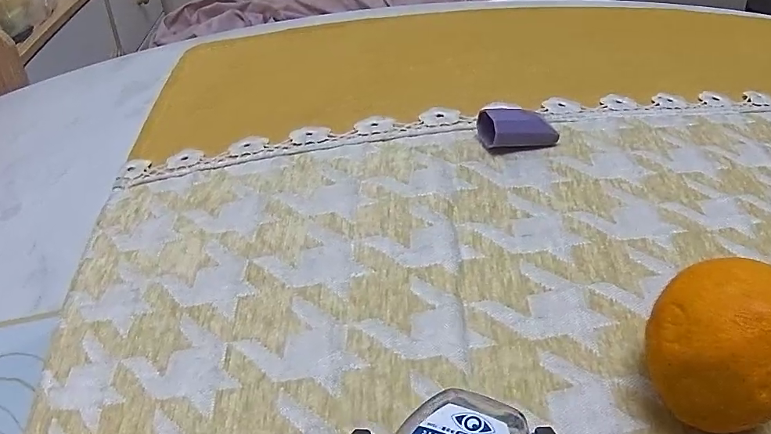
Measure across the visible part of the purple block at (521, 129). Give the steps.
Physical size ≈ 3.9 cm
Edge pixels: (477, 129), (555, 129)
Size in pixels = 555 - 477 = 78 px
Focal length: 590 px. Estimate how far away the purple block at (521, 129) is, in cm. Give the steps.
Distance = focal length · physical size / size in pixels = 590 · 3.9 / 78 = 29.5 cm
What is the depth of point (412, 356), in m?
0.200
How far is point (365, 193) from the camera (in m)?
0.262
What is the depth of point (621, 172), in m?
0.274
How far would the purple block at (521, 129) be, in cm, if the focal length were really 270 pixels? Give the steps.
Distance = focal length · physical size / size in pixels = 270 · 3.9 / 78 = 13.5 cm
